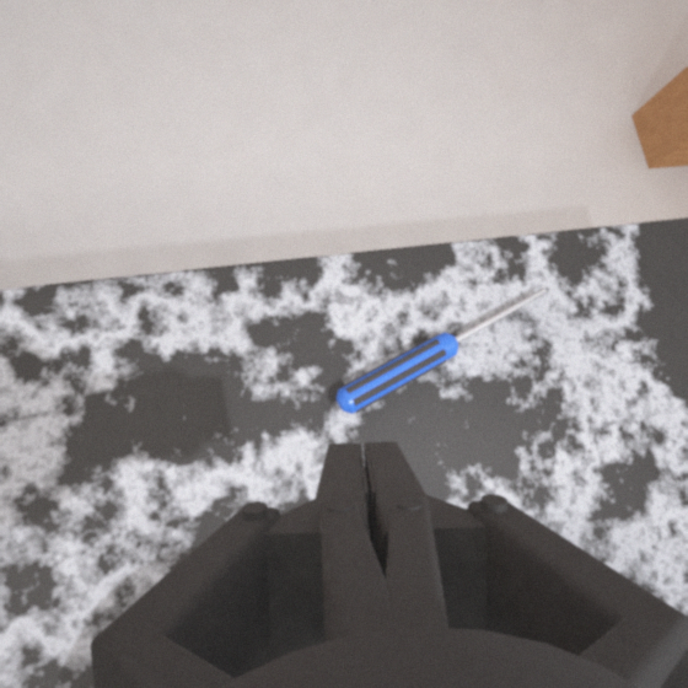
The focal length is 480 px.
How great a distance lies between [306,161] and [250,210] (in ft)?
0.570

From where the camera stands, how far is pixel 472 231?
109.7 cm

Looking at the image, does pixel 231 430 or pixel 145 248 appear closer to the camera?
pixel 231 430

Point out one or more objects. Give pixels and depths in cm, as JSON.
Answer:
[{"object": "screwdriver", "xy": [412, 364], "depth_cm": 23.6}]

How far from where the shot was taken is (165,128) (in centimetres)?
101.7

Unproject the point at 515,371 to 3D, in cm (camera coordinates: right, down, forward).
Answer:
(9.3, 1.5, 26.0)

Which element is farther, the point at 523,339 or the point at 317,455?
the point at 523,339

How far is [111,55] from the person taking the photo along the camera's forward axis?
3.379 ft

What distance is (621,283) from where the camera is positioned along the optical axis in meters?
0.285

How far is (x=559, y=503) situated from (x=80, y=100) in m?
1.155

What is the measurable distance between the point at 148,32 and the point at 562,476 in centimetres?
122.9

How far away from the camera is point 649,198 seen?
1209 millimetres

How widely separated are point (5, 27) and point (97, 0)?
196mm

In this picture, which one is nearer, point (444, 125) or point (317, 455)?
point (317, 455)

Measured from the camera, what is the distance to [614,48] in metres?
1.297

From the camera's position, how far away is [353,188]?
1.066m

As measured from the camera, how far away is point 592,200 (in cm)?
117.6

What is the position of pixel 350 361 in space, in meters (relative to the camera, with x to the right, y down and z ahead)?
(0.003, 0.009, 0.245)
